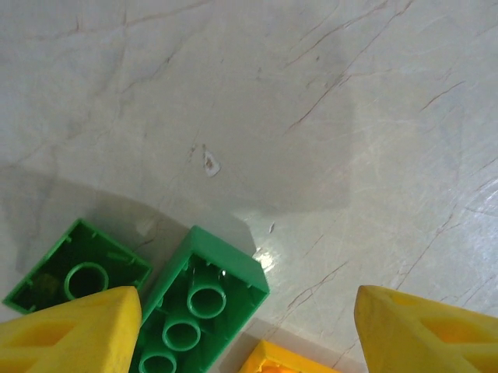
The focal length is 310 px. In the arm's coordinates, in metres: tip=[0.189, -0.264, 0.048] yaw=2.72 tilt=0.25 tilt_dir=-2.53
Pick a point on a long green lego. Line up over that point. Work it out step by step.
Long green lego: at (203, 303)
Going straight down, the gripper lands at: (242, 281)
Error right in the image: about -0.013 m
Error up in the image: about -0.008 m
Image right, in the arm's axes = (cos(yaw), sin(yaw)) = (cos(2.72), sin(2.72)) = (-0.912, 0.409)
Image up, in the arm's axes = (-sin(yaw), cos(yaw)) = (-0.409, -0.912)
Move = error right * image right + error up * image up = -0.013 * (-0.912, 0.409) + (-0.008) * (-0.409, -0.912) = (0.015, 0.002) m
Goal = tip + move = (0.189, -0.264) + (0.015, 0.002) = (0.204, -0.262) m
Length of the move = sqrt(0.015^2 + 0.002^2) = 0.015 m
Already lined up (within 0.02 m)? 0.015 < 0.02, so yes
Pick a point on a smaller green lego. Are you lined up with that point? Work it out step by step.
Smaller green lego: at (78, 276)
Going straight down, the gripper lands at: (242, 281)
Error right in the image: about -0.054 m
Error up in the image: about 0.004 m
Image right, in the arm's axes = (cos(yaw), sin(yaw)) = (cos(2.72), sin(2.72)) = (-0.912, 0.409)
Image up, in the arm's axes = (-sin(yaw), cos(yaw)) = (-0.409, -0.912)
Move = error right * image right + error up * image up = -0.054 * (-0.912, 0.409) + 0.004 * (-0.409, -0.912) = (0.048, -0.026) m
Goal = tip + move = (0.189, -0.264) + (0.048, -0.026) = (0.237, -0.290) m
Length of the move = sqrt(0.048^2 + (-0.026)^2) = 0.055 m
Lined up (within 0.02 m)? 0.055 >= 0.02, so no
